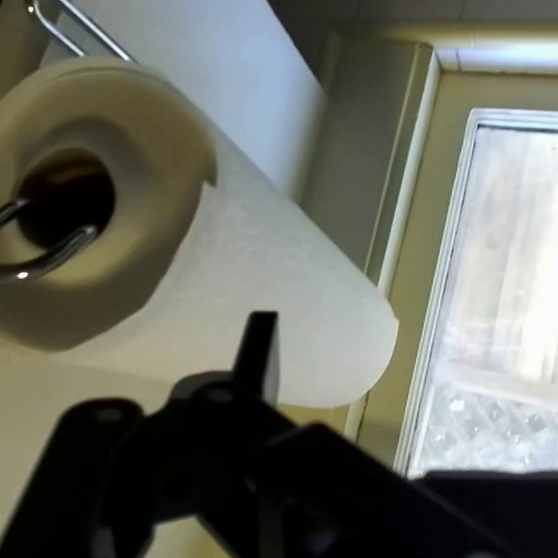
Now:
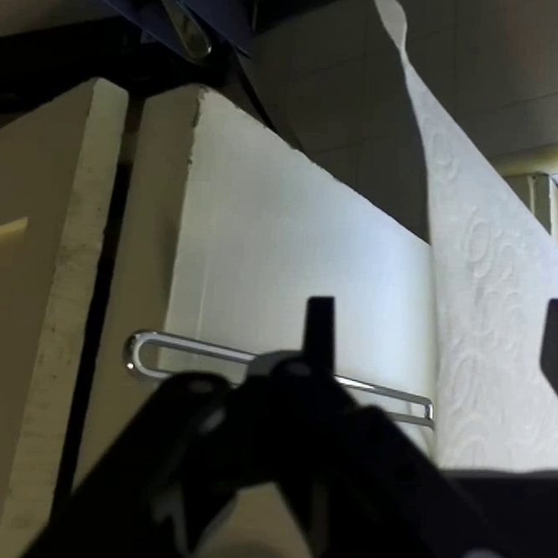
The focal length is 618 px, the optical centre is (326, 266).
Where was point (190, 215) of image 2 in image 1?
out of view
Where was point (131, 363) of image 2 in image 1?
[31, 7]
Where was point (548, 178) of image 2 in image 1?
[432, 51]
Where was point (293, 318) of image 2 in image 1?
[180, 68]
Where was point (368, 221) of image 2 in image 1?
[267, 27]
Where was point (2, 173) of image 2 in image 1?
out of view
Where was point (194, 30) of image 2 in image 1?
out of view
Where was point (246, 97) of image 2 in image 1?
out of view
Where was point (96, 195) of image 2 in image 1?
out of view
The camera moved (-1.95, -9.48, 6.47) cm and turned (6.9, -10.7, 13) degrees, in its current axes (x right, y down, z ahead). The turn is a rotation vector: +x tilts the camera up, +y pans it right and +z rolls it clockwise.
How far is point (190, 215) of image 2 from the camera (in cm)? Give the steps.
Match in image 1: out of view, so can't triangulate
Depth ≈ 30.5 cm
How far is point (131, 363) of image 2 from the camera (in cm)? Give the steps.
Match in image 1: (31, 7)
Lens distortion: small
Without the rotation = (31, 7) rotated by (-6.9, 10.7, -13) degrees = (133, 157)
Parallax in y = 157 - 363 = -206 px
Pixels from centre = 157 - 266 = -109 px
Depth = (focal length × move down - pixels from centre × move ahead) / parallax = (618 × (-9.48) - (-109) × 6.47) / (-206) = (-5858.64 - (-705.23)) / (-206) = -5153.41 / (-206) = 25.0 cm
